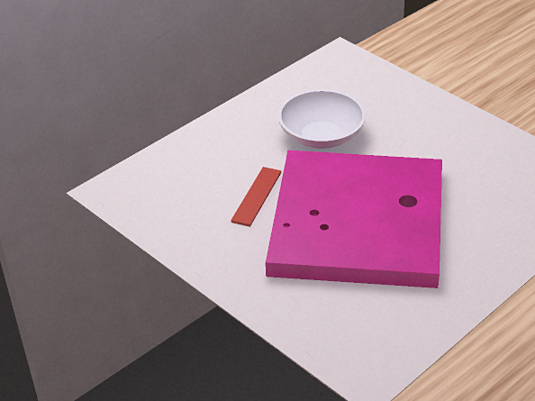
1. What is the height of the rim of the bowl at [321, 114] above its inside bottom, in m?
0.027
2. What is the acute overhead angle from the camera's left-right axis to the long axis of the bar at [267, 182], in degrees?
69
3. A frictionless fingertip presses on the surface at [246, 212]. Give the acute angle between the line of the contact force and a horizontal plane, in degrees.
90
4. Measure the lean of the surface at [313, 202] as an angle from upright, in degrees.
90
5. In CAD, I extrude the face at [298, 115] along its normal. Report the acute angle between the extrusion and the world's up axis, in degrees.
42
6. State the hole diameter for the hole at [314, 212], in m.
0.010
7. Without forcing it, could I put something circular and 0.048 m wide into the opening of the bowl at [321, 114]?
Yes
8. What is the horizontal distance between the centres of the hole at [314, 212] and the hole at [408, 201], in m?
0.098
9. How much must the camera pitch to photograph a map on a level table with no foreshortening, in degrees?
49
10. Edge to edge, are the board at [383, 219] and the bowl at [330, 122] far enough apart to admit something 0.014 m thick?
No
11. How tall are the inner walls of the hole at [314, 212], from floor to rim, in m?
0.006
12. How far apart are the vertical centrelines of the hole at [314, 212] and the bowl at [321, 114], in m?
0.155
